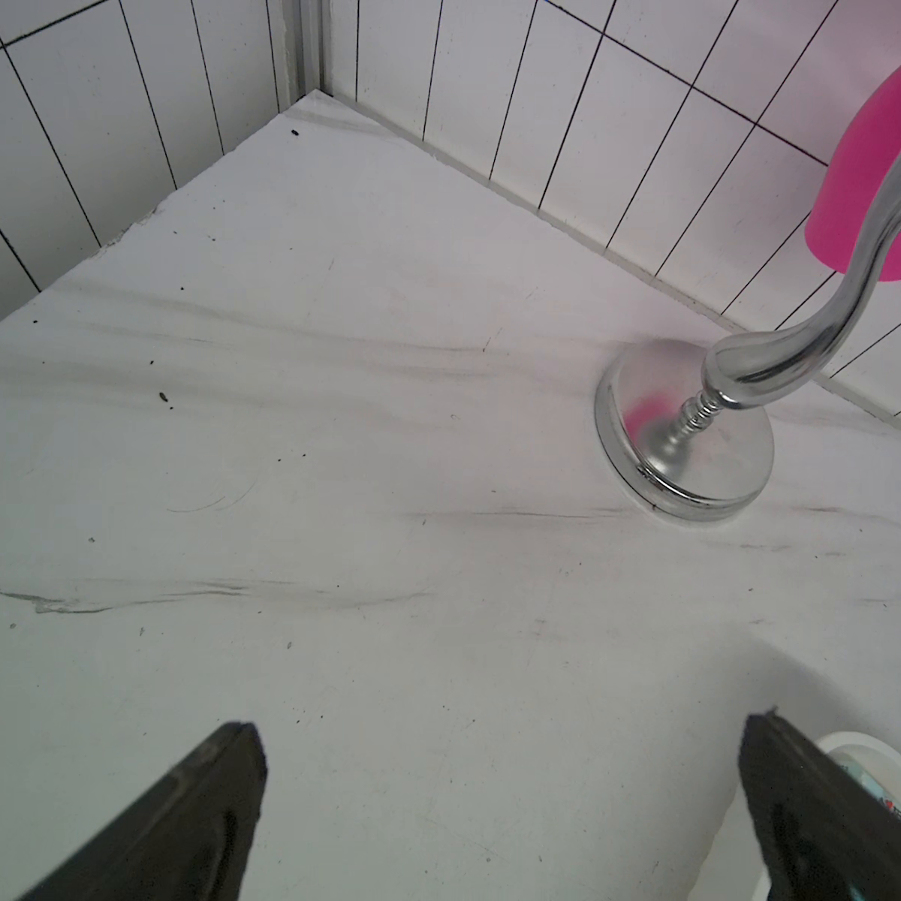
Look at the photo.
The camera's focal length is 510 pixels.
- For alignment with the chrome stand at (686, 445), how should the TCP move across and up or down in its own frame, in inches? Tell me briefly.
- You'd move 5.9 in right and 3.0 in down.
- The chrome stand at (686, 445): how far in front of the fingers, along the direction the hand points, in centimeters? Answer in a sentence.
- Only counting the approach direction, the chrome stand at (686, 445) is forward of the fingertip plane by 27.7 cm.
